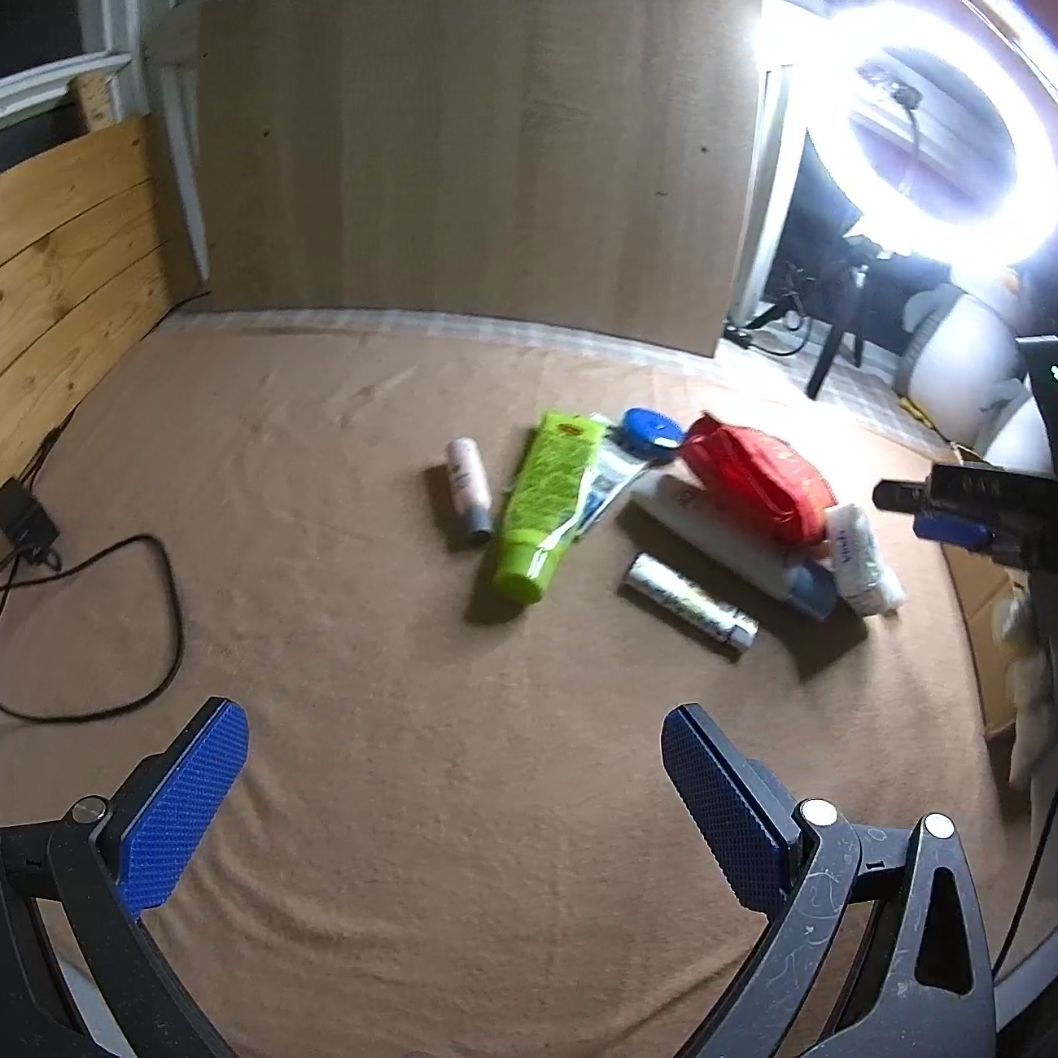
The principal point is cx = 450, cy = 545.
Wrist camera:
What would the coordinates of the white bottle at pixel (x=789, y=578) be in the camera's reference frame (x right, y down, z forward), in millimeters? (191, 14, 240)
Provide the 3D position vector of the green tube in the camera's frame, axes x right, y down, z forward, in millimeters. (56, -37, 290)
